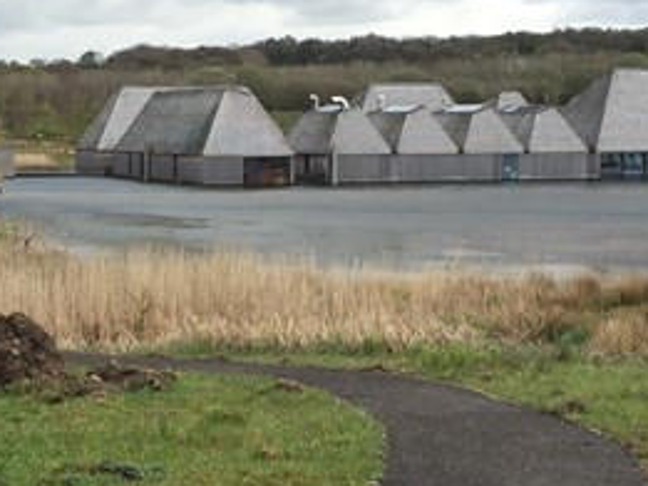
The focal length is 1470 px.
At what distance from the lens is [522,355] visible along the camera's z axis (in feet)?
58.6

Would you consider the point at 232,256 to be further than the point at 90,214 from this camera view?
No

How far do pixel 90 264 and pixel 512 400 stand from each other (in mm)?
12439

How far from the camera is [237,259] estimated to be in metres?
26.3

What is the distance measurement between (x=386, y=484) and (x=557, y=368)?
6927 millimetres

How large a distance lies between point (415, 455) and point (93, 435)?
8.46 feet

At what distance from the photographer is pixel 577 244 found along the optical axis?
4350 centimetres

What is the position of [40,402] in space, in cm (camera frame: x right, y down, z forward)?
(-256, 145, 1314)

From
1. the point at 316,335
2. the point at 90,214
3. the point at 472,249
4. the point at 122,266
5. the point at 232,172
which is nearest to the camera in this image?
the point at 316,335

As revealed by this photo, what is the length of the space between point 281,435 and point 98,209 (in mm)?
49021

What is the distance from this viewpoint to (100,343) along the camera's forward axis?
19.8 meters

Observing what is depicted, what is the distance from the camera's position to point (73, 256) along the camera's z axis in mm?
29273

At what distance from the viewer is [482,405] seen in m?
13.9

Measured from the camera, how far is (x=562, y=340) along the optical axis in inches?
822

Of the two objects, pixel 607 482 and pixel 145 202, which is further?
pixel 145 202

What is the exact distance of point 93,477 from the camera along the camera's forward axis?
10053mm

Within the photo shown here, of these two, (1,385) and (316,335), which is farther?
(316,335)

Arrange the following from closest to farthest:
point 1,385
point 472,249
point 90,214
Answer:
point 1,385, point 472,249, point 90,214

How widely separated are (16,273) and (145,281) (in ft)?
7.44

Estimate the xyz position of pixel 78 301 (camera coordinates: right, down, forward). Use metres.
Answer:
(-3.58, 0.85, 21.18)

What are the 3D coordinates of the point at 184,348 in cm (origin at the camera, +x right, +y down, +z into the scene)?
(-183, 139, 1923)

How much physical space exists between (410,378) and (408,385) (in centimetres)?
72

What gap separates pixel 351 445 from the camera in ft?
38.0
